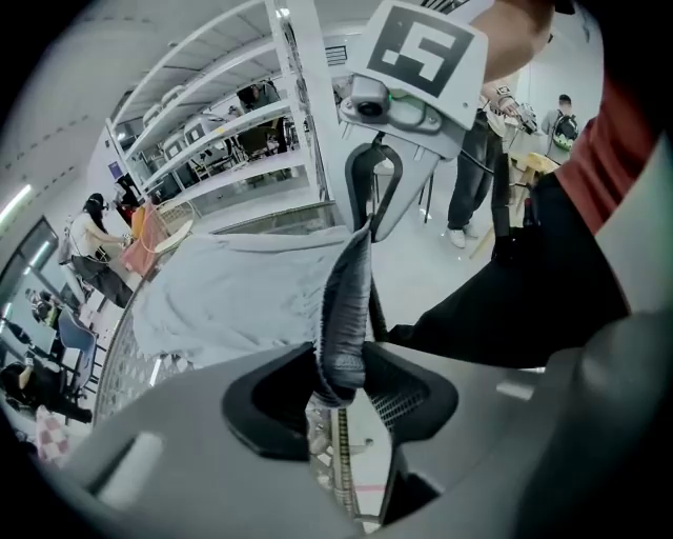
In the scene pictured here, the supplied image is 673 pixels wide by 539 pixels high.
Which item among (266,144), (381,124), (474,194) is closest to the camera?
(381,124)

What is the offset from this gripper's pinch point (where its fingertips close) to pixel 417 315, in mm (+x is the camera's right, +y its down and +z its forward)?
(485, 241, 744)

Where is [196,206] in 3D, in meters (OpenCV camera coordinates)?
(-2.111, -0.899, 1.863)

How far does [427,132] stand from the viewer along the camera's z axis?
0.305 ft

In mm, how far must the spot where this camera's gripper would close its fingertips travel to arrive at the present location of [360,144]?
161

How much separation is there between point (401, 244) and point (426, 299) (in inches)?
18.92

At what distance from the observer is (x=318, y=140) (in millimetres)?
1264

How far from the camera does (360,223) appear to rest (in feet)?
0.509

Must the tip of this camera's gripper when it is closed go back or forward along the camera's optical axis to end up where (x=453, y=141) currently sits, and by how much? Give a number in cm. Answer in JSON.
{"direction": "back", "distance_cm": 2.0}

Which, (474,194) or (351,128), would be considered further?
(474,194)

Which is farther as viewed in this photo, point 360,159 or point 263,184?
point 263,184

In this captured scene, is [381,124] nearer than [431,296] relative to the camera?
Yes

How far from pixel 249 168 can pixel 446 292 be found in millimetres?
1857

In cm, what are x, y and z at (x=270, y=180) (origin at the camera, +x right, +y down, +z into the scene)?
(-86.0, -114.5, 188.6)

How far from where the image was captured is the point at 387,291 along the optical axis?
0.986 meters

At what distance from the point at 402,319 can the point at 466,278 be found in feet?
1.821

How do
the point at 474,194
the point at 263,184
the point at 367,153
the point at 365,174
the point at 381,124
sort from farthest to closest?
the point at 263,184, the point at 474,194, the point at 365,174, the point at 367,153, the point at 381,124

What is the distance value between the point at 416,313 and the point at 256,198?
6.913 feet

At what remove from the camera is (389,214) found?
138mm

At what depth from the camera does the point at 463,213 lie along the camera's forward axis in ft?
3.163

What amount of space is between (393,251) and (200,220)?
2619 millimetres

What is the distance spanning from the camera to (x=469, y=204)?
91.1 centimetres

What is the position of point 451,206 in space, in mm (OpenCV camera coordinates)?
(899, -455, 1015)

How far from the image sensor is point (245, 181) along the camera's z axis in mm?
2184

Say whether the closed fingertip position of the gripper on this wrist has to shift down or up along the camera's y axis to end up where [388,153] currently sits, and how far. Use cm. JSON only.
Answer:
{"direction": "up", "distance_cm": 15.7}

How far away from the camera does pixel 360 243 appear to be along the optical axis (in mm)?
152

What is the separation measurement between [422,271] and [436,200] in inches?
38.68
